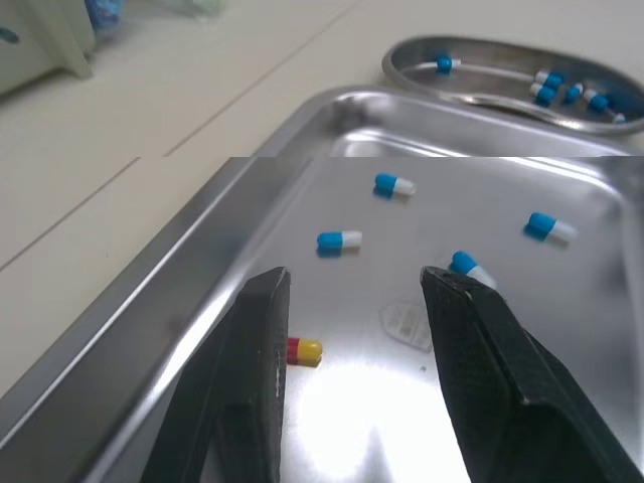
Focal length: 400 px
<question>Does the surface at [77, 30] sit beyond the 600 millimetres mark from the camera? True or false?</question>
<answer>false</answer>
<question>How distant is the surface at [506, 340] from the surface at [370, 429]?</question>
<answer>85 millimetres</answer>
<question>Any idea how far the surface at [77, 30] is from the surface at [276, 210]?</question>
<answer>236 millimetres</answer>
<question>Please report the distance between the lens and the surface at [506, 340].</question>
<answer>65 millimetres</answer>
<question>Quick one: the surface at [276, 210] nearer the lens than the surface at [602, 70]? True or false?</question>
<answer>true</answer>
